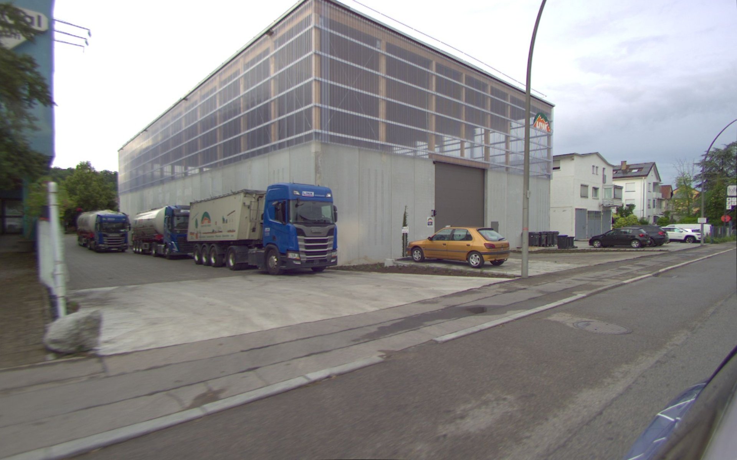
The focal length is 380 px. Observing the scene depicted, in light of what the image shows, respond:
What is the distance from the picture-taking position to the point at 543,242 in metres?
31.9

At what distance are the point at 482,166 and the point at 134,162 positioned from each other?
144 ft

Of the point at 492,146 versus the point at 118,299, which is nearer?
the point at 118,299

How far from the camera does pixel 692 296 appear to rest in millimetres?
8339

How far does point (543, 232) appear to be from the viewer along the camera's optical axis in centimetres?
3190

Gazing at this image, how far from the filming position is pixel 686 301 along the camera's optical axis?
785cm

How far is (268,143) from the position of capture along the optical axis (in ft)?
70.2

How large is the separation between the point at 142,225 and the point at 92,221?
11.1m

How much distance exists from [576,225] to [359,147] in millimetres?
33409

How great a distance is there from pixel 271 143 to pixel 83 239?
33.2 metres

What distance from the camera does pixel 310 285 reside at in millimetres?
10645

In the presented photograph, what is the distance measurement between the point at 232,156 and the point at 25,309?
68.6 ft

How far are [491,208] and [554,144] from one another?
1223cm

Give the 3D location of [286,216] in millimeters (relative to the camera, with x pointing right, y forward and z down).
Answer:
(-2954, 14647, -324)

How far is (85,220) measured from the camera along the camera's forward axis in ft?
131

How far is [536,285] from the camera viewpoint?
31.3 ft

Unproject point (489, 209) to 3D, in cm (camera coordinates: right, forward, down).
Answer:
(936, 2829, -114)

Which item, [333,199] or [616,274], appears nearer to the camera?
[616,274]

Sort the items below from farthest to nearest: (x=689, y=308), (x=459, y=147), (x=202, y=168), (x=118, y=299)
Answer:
(x=202, y=168), (x=459, y=147), (x=118, y=299), (x=689, y=308)

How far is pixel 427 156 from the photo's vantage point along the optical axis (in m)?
23.4

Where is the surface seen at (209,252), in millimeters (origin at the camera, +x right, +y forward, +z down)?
(-8396, 20681, 1418)

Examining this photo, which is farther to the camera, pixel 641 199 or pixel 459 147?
pixel 641 199

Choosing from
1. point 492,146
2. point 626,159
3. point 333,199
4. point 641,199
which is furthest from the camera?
point 626,159
